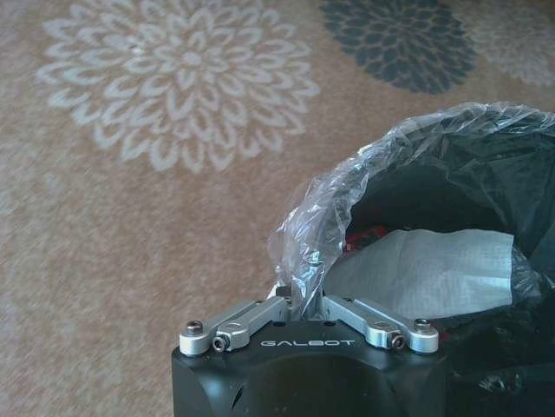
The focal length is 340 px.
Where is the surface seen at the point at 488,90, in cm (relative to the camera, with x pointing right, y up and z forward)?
(45.9, 26.9, 74.3)

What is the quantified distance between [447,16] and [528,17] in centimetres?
26.5

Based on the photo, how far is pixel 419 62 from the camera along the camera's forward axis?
72.4 centimetres

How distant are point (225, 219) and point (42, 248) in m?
0.228

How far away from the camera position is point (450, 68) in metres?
0.741

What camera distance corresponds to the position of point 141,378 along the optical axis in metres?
0.390

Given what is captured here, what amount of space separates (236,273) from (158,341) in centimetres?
12.6

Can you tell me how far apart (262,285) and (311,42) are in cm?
48.8

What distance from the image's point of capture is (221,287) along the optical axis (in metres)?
0.451

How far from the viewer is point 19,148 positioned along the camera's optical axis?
0.455 metres

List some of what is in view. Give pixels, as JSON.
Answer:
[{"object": "crinkled clear bag liner", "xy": [316, 216]}]

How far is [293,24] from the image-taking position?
26.59 inches

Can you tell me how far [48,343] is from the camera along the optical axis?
0.381m

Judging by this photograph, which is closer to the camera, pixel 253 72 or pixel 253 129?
pixel 253 129

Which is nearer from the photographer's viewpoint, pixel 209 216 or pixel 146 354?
pixel 146 354

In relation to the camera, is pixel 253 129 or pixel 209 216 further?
pixel 253 129

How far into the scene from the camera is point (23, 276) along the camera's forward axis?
40.0 centimetres

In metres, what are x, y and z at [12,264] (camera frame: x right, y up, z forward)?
(-0.316, -0.061, 0.402)
